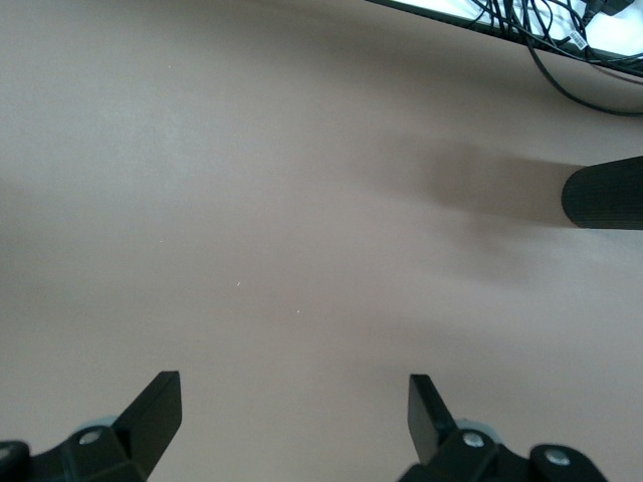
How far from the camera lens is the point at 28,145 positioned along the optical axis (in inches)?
22.17

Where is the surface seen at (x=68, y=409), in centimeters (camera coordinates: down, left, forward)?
(25.4, 38.8, 58.5)

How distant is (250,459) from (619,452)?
1.931ft

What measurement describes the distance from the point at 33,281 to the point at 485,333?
0.69 m

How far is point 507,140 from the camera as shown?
588mm

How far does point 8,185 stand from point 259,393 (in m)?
0.48

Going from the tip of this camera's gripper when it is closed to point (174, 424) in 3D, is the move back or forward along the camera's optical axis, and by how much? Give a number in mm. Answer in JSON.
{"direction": "back", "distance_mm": 19}

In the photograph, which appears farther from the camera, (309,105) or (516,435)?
(516,435)

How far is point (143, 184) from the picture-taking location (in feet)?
1.88

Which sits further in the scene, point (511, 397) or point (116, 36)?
point (511, 397)

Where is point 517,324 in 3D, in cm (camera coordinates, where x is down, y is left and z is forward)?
(12.9, -30.3, 60.4)

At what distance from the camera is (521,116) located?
1.927 feet

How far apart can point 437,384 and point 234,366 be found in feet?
1.03

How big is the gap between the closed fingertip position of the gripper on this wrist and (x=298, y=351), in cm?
44.4

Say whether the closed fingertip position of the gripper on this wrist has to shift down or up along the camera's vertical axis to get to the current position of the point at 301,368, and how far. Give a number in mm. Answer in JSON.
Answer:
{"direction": "down", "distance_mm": 132}

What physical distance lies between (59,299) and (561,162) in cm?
78.9

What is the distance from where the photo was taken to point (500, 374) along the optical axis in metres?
0.61

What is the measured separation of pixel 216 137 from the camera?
1.878ft

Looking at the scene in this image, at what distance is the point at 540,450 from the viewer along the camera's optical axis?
0.10 metres

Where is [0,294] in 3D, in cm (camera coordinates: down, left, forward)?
(7.8, 48.1, 57.3)

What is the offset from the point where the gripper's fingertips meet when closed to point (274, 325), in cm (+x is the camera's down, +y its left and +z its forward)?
(6.7, 6.4, 42.6)

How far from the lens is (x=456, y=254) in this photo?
0.59 meters

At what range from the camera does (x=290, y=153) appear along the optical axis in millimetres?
577

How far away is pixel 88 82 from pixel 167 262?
0.28 meters
